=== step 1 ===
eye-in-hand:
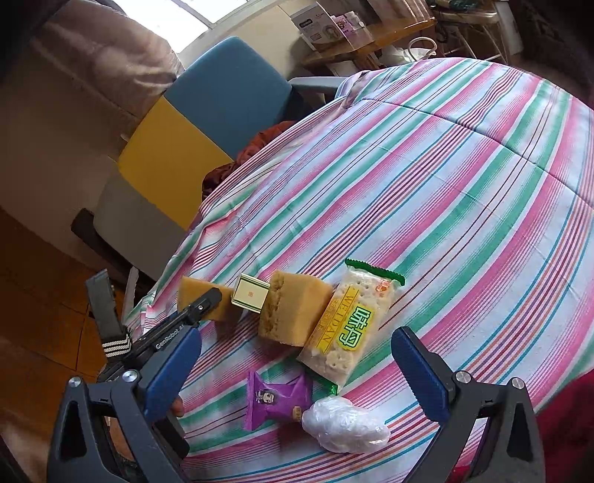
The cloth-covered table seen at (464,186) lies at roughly 17.4 centimeters from the camera.
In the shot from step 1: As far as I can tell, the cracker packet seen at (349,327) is 17.1 centimeters from the camera.
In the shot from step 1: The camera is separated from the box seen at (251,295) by 21.5 centimeters.
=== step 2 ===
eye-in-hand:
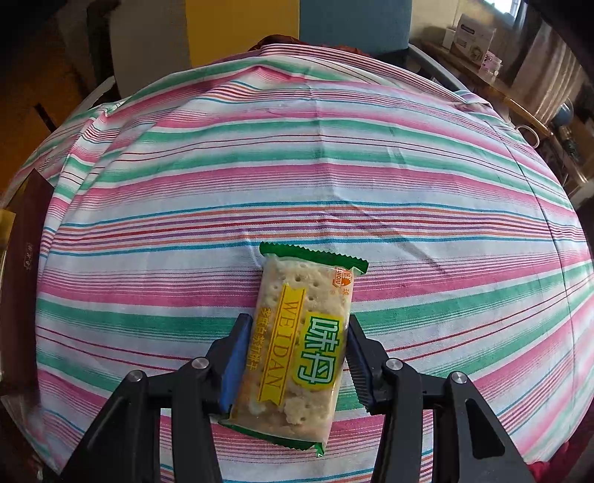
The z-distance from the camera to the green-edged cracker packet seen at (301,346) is 10.2 centimeters.
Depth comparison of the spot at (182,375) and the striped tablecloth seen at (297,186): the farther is the striped tablecloth seen at (297,186).
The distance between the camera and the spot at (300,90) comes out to 22.3 centimeters.
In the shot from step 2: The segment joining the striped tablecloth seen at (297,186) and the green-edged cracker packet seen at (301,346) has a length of 11.4 centimeters.
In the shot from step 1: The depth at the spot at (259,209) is 36.9 centimeters.
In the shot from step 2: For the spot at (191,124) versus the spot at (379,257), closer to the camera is the spot at (379,257).
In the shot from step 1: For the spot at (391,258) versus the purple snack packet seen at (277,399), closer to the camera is the purple snack packet seen at (277,399).
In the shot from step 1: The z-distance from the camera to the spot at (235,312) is 28.1 centimeters.
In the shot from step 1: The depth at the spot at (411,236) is 19.4 centimeters.
